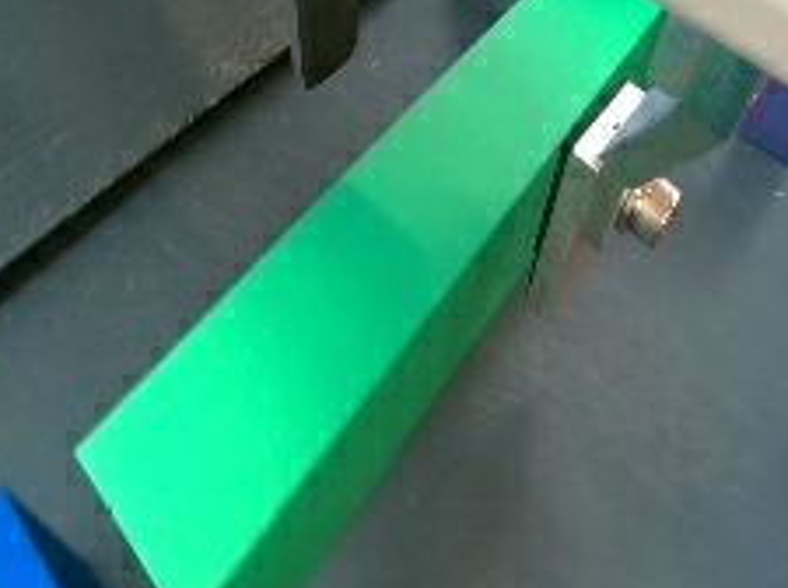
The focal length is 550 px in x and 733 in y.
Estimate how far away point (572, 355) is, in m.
0.16
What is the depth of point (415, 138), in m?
0.15
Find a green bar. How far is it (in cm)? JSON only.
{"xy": [250, 449], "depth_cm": 10.6}
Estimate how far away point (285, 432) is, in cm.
10.8
